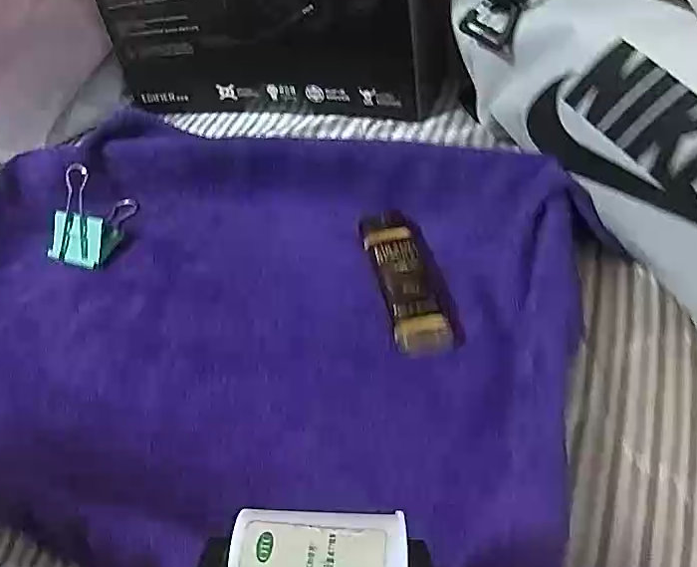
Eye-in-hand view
Prompt: How much distance separates the camera from the point at (456, 250)? [cm]
Response: 28.0

Prompt: When you look at this picture and think about how far things are from the camera, which would you say is nearer, the point at (543, 164) or the point at (217, 109)?
Response: point at (543, 164)

Prompt: Is the point at (402, 556) nearer than 20 cm to the camera or not? (Y/N)
Response: Y.

Prompt: Does the point at (59, 61) appear closer to the camera than the point at (108, 552) in this picture? (Y/N)
Response: N.

Prompt: How far into the scene is the point at (536, 378), counting from the camera? [cm]
Response: 20.0

